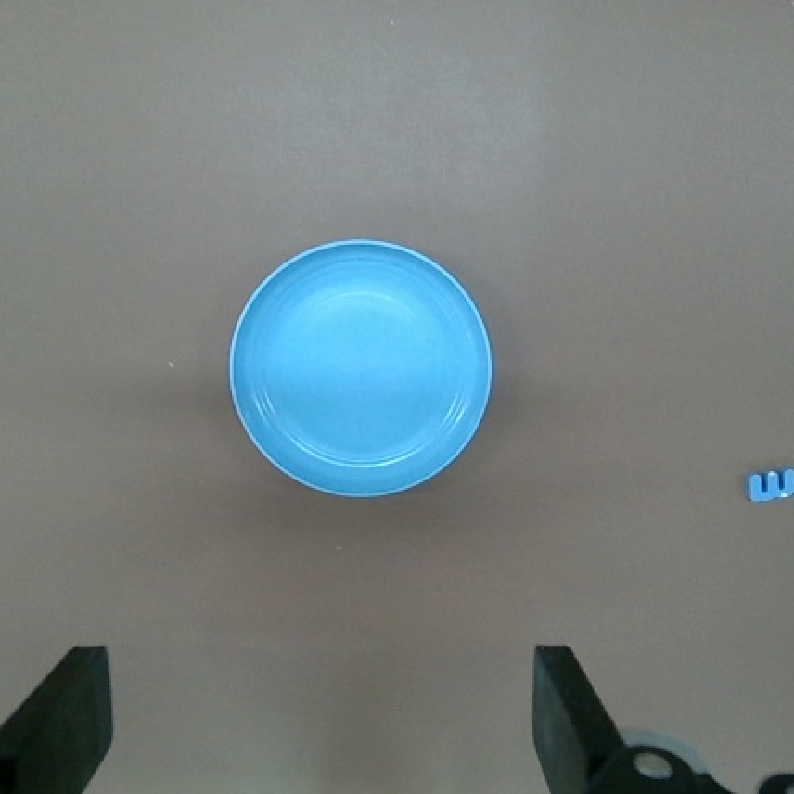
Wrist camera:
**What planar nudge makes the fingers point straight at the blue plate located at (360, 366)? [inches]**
The offset is 0.1 in right and 1.8 in up.

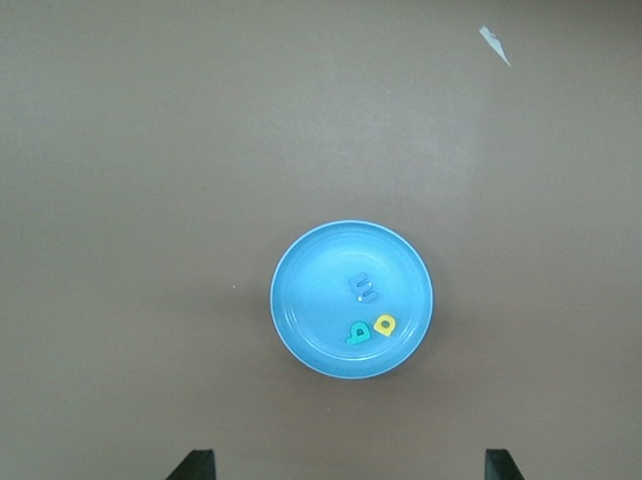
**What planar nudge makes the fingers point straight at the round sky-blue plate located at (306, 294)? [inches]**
The offset is 3.3 in left and 0.7 in up.

